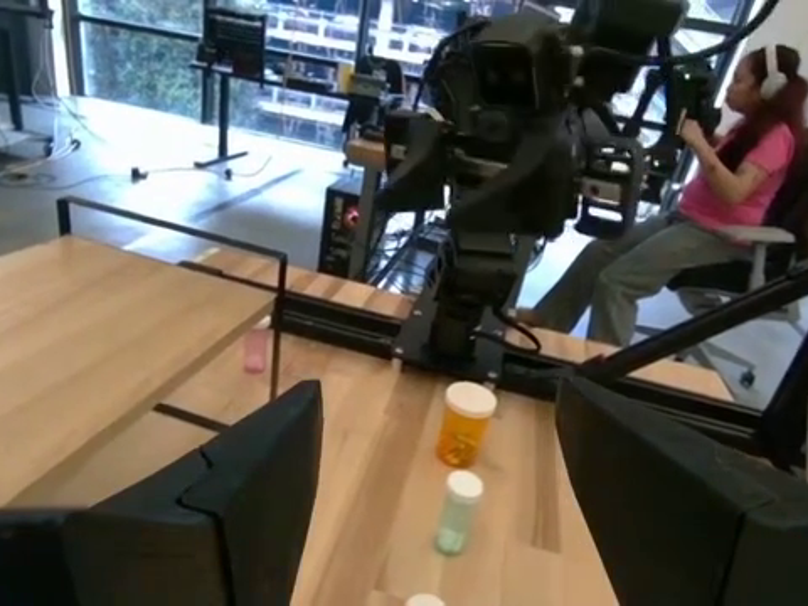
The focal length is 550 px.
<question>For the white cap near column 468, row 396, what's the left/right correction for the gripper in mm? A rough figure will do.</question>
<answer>Right 59 mm</answer>
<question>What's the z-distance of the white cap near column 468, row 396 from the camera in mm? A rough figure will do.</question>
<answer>482 mm</answer>
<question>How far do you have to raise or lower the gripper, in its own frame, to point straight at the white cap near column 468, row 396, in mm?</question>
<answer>Down 182 mm</answer>
